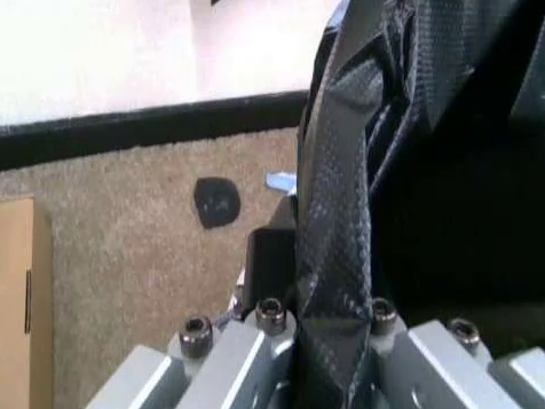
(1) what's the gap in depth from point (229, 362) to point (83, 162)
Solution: 0.412 m.
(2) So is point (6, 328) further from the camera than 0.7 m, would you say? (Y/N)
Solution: N.
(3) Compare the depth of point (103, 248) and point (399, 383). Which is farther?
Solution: Point (103, 248).
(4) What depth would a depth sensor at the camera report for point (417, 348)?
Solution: 0.076 m.
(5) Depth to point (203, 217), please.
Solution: 0.493 m.
